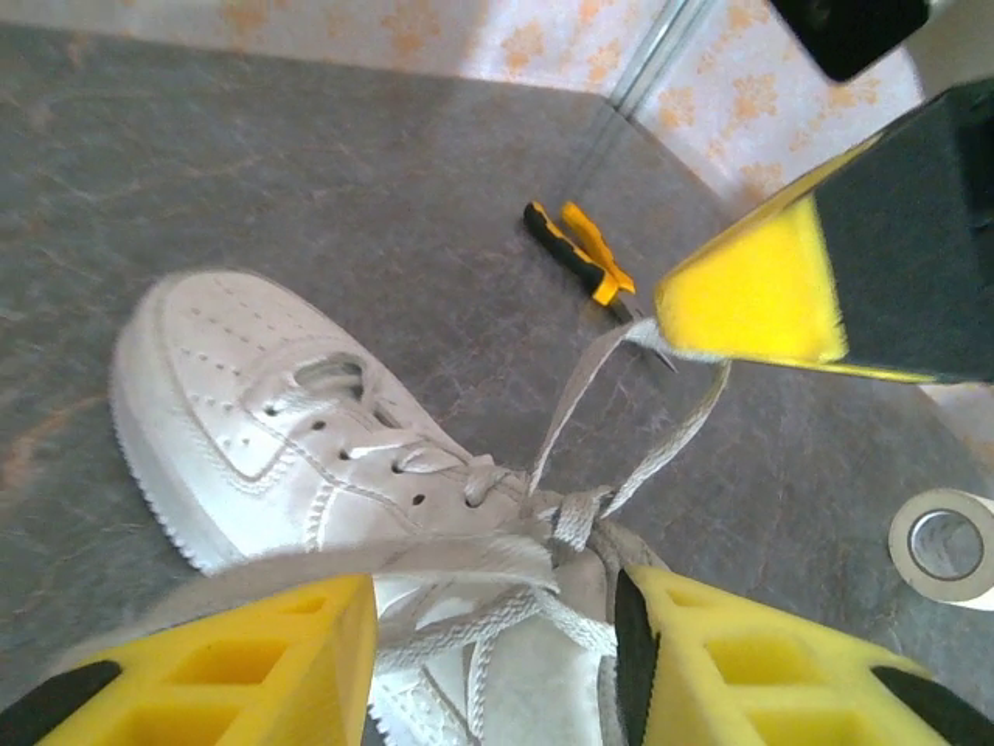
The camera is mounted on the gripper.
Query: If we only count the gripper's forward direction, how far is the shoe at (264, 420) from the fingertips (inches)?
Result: around 3.2in
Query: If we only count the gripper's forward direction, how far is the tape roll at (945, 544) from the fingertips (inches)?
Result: around 8.9in
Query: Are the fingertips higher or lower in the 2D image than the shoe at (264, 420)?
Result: lower
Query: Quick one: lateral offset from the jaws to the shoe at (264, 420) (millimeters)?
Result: left: 67mm
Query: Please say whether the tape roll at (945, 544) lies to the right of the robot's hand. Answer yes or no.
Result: yes
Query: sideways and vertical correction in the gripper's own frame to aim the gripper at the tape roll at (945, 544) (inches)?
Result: right: 10.9in and down: 7.3in
